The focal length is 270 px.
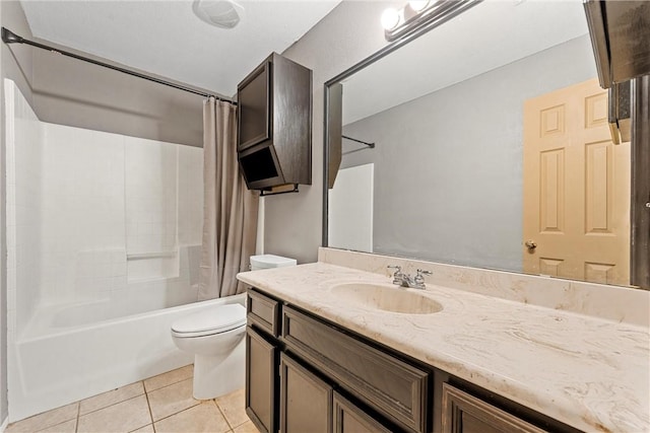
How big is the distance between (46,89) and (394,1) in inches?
102

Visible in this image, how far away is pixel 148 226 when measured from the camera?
2.52 m

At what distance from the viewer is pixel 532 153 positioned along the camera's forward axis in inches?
37.4

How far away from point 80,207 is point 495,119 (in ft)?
9.51

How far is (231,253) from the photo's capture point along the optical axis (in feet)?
7.64

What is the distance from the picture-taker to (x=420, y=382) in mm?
638

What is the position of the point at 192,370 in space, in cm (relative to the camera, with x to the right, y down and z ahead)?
(-96, 112, 199)

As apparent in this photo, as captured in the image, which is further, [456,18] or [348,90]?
[348,90]

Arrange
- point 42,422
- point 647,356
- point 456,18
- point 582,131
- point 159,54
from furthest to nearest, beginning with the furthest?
point 159,54
point 42,422
point 456,18
point 582,131
point 647,356

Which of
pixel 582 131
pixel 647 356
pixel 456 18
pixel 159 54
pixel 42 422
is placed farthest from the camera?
pixel 159 54

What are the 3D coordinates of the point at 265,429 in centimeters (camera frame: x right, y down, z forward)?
(-27, 97, 125)

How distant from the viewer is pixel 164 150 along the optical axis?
2.59 metres

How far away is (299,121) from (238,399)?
1.82 metres

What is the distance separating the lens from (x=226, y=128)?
2.33m

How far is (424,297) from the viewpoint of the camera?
1053 mm

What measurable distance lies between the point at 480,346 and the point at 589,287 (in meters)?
0.48

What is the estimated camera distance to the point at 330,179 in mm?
1760

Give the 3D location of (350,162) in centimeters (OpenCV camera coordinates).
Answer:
(15, -32, 163)

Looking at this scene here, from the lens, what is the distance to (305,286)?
115 cm

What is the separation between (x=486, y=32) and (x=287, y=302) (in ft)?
4.39

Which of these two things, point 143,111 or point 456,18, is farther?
point 143,111

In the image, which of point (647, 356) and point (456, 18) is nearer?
point (647, 356)

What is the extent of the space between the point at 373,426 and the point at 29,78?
3.03m
